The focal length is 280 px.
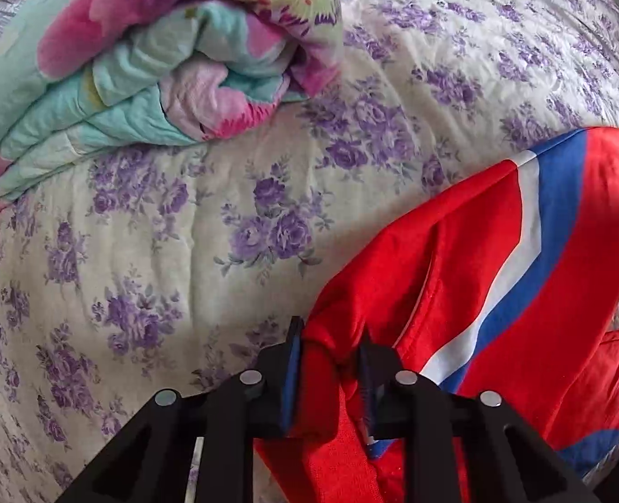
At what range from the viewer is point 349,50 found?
0.159m

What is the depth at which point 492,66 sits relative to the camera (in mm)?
167

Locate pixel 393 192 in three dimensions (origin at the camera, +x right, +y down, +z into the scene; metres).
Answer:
(0.045, -0.032, 0.144)

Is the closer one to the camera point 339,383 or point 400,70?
point 339,383

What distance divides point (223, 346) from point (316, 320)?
0.180ft

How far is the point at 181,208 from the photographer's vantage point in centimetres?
14.1

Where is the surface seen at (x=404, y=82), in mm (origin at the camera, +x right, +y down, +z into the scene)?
(63, -117, 158)

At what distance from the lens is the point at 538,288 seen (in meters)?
0.129

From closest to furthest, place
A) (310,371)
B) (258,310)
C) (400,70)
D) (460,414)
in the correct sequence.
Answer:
1. (460,414)
2. (310,371)
3. (258,310)
4. (400,70)

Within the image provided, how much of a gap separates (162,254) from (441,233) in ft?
0.476

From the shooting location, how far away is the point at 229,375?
0.129m

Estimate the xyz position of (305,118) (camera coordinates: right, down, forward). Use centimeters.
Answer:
(-0.3, -7.7, 14.8)

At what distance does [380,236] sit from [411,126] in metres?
0.085

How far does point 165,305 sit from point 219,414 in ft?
0.298

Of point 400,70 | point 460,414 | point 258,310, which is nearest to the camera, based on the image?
point 460,414

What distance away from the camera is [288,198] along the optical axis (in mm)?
141

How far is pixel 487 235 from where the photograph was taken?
0.124 metres

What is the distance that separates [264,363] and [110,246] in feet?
0.411

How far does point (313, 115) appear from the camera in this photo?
0.488ft

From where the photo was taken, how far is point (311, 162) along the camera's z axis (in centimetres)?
14.5

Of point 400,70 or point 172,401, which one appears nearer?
point 172,401

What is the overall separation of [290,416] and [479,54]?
0.295 m
